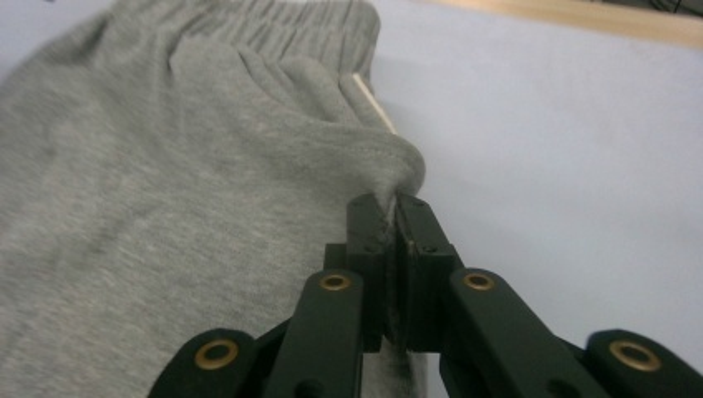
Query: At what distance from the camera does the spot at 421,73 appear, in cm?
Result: 23.0 cm
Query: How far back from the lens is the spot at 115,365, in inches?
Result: 4.7 in
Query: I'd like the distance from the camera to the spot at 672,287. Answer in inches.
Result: 6.0 in
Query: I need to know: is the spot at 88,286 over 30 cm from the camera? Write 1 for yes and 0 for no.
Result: 0
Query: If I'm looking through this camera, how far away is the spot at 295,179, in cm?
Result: 17.2 cm
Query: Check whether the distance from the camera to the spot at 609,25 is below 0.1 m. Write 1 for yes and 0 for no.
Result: 0
